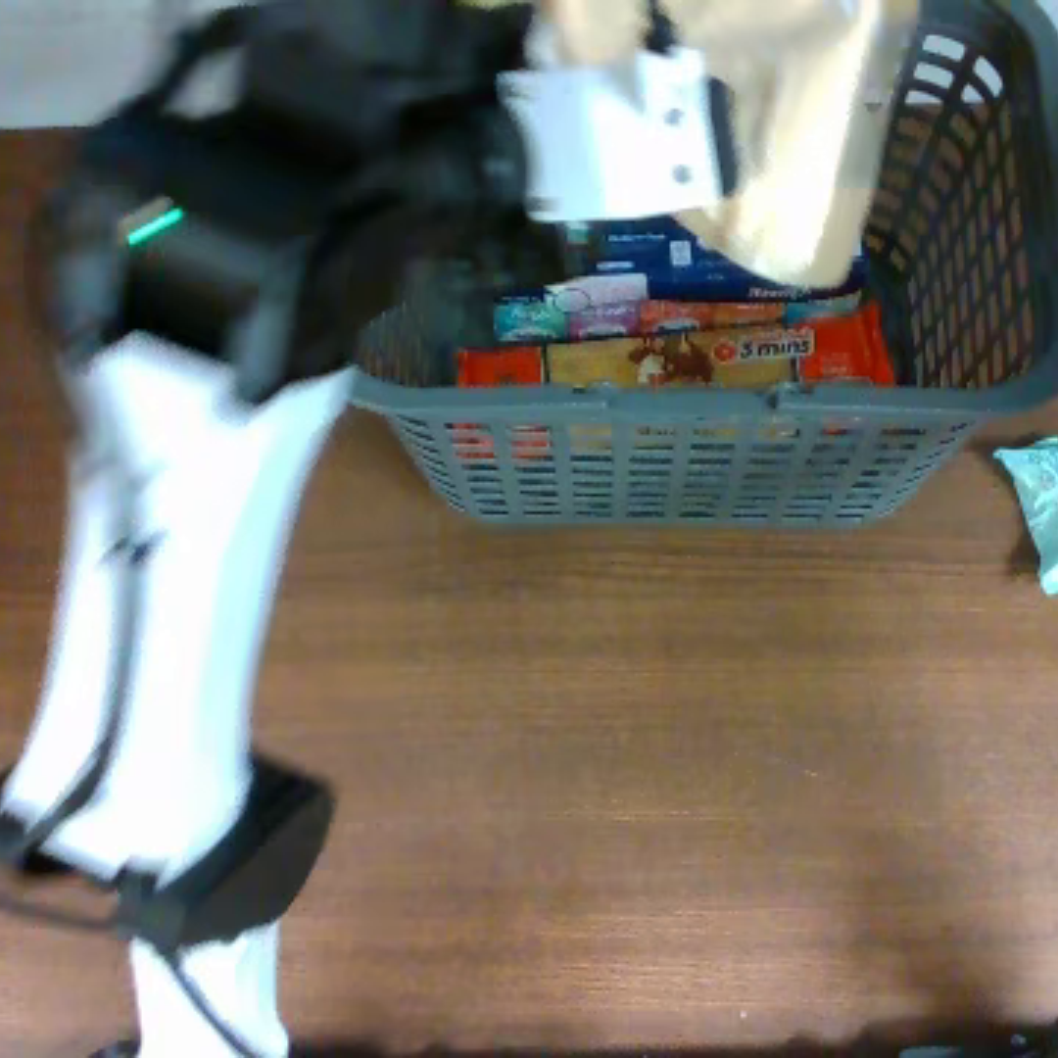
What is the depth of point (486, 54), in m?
0.507
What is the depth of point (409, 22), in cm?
40.3
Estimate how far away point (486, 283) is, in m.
0.539
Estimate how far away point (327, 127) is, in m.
0.404
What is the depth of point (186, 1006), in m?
0.579
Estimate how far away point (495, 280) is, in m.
0.537
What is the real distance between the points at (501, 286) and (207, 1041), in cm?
35.9
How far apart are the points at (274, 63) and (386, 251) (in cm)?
6.7
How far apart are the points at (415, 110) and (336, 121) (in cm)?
5.4
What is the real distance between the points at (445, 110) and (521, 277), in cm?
8.4
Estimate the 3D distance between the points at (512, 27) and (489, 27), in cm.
1.0
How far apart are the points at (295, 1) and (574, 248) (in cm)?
15.7
